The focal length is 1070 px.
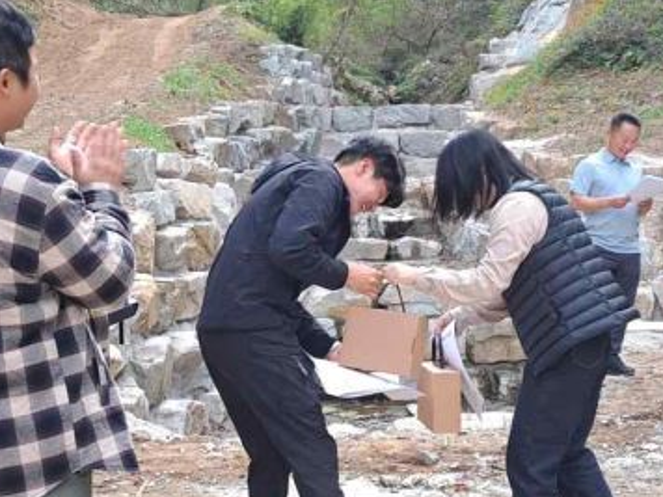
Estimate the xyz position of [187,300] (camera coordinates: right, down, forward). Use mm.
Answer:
(-1098, 401, 8271)

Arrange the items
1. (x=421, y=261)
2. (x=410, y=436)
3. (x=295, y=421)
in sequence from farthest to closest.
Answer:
1. (x=421, y=261)
2. (x=410, y=436)
3. (x=295, y=421)

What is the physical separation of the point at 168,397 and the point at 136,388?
0.60 m

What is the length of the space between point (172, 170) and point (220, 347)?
7366 millimetres

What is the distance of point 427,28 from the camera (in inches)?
970

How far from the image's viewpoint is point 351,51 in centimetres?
2444

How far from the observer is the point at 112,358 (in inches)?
266

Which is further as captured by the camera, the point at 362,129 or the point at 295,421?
the point at 362,129

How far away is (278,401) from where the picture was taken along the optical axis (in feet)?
10.9

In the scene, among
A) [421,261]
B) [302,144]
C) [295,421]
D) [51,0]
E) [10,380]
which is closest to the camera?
[10,380]

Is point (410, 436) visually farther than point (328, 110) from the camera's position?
No

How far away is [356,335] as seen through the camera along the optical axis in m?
3.63

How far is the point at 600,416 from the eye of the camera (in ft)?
20.8

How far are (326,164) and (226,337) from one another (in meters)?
0.65

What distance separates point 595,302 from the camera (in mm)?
3376

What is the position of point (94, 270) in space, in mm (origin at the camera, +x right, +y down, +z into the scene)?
(-473, 45, 2175)

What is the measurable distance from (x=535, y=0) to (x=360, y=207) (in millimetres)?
19205

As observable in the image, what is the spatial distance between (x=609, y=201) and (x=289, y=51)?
1392cm

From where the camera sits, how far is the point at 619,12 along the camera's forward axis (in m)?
16.7

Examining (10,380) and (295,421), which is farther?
(295,421)

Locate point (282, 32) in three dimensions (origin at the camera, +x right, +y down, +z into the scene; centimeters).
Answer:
(-103, -458, 2290)

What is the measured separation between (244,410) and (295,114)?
14586mm

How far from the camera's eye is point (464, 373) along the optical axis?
3695mm
